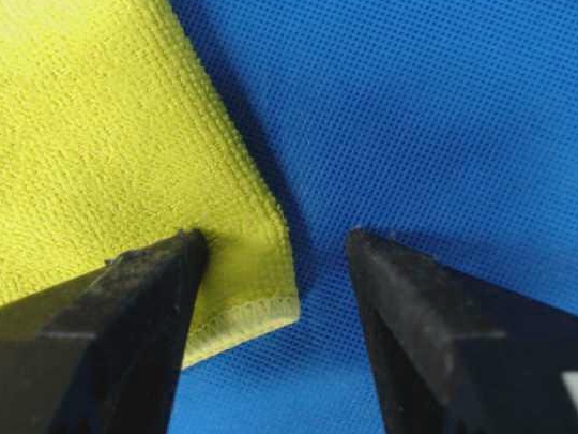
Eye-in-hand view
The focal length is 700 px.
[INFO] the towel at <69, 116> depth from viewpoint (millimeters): 155
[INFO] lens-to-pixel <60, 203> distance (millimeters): 156
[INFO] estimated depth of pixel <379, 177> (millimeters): 161
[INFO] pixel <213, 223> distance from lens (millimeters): 155
